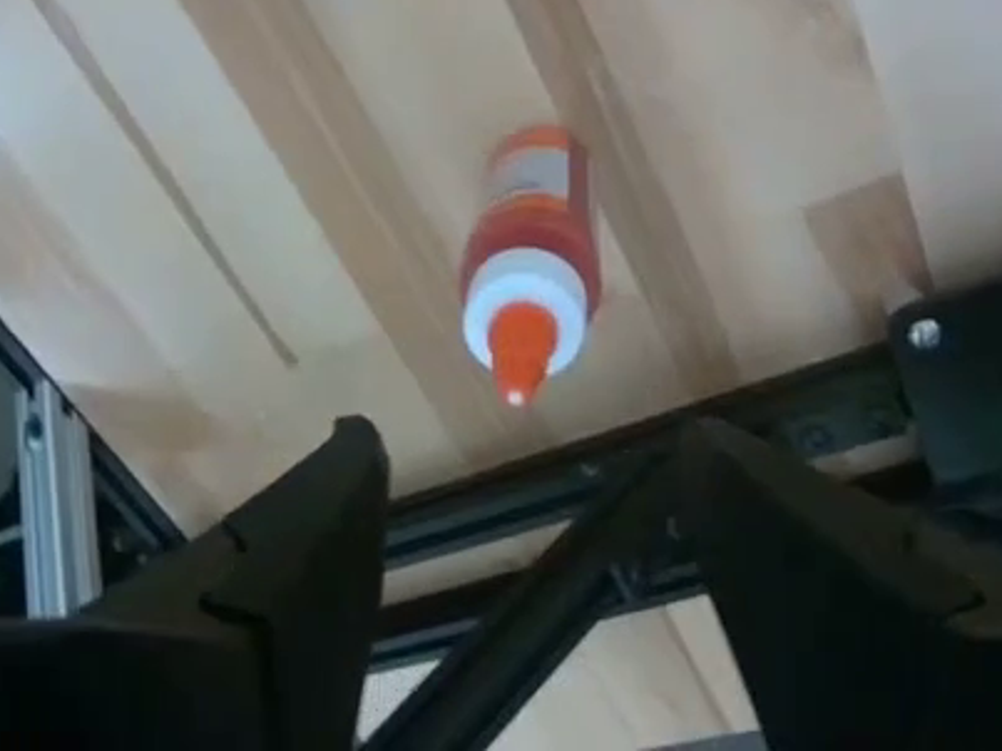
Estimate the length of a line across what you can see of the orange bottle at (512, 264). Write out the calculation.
Real span ≈ 3.2 cm
Edges: (463, 264), (597, 264)
Span in pixels = 597 - 463 = 134 px
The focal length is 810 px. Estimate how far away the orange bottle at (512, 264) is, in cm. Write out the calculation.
Depth = focal length × real span / span in pixels = 810 × 3.2 / 134 = 19.3 cm
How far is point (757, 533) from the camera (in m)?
0.08
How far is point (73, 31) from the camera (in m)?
0.26
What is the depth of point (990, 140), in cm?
23.7
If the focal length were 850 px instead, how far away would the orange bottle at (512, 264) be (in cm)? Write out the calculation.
Depth = focal length × real span / span in pixels = 850 × 3.2 / 134 = 20.3 cm
